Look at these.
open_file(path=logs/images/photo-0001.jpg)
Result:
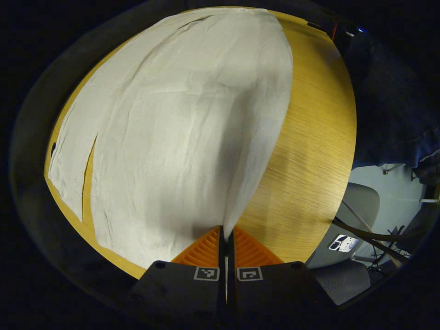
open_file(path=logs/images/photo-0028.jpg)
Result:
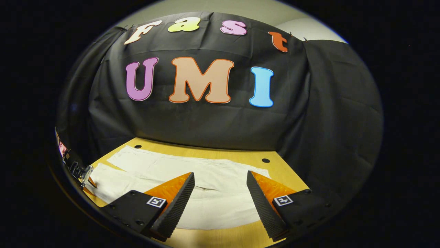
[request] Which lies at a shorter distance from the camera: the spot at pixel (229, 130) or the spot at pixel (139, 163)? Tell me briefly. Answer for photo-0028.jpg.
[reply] Looks like the spot at pixel (139, 163).
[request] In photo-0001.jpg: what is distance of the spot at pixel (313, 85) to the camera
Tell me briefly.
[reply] The spot at pixel (313, 85) sits about 0.122 m away.
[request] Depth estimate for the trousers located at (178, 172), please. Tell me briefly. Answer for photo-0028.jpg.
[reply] It's 0.405 m away.
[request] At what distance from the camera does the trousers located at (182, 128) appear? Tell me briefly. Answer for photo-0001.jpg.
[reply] 0.140 m from the camera.
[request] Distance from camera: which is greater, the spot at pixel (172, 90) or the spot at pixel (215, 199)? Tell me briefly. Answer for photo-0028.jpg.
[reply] That's the spot at pixel (172, 90).
